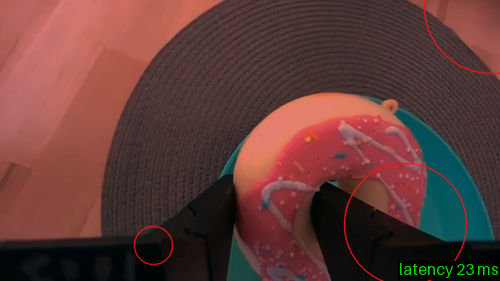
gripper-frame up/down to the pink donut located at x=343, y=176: 1.4 cm up
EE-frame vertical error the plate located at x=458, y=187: 4.1 cm down
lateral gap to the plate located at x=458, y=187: 14.5 cm right
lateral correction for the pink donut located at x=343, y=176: 2.2 cm right
